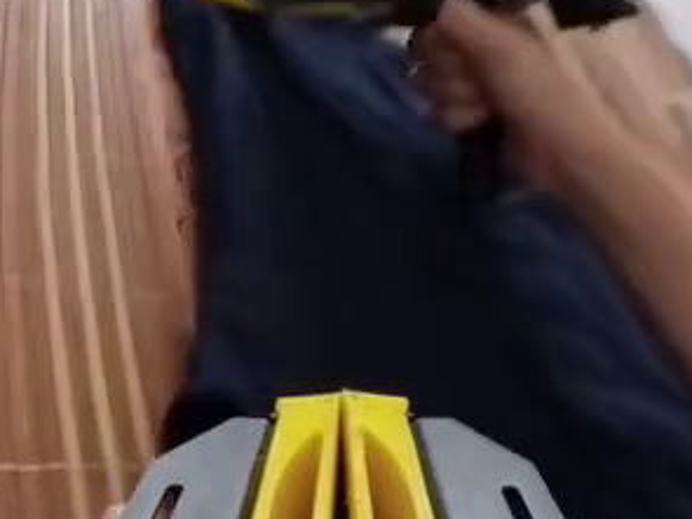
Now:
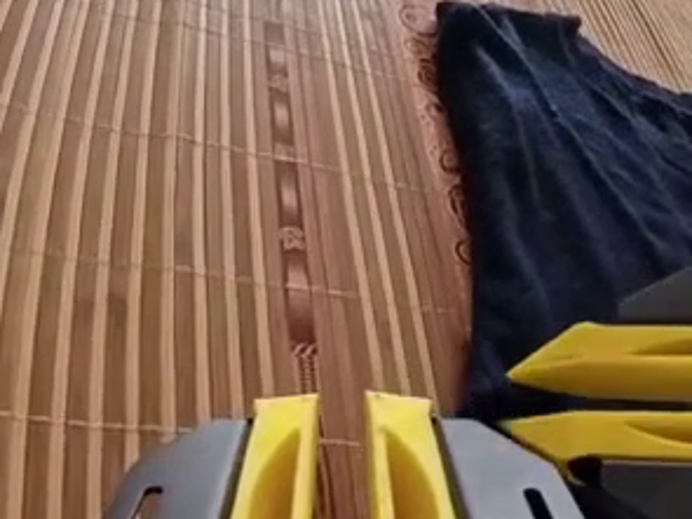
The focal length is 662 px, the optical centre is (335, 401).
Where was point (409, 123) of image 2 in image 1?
[132, 90]
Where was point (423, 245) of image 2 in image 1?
[132, 223]
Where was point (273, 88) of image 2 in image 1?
out of view
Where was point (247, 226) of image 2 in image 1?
out of view
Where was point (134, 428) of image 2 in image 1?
out of view
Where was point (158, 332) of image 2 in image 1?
out of view
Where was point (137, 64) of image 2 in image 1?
out of view
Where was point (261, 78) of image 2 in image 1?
out of view
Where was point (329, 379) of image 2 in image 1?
out of view
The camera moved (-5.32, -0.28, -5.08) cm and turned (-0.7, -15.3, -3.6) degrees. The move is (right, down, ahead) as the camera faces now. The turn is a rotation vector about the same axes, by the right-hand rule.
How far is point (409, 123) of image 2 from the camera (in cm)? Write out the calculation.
Match in image 1: (132, 90)
Lens distortion: too large to triangulate
Estimated depth ≈ 37.2 cm
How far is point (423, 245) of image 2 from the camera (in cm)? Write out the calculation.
Match in image 1: (132, 223)
Lens distortion: too large to triangulate
Estimated depth ≈ 33.6 cm
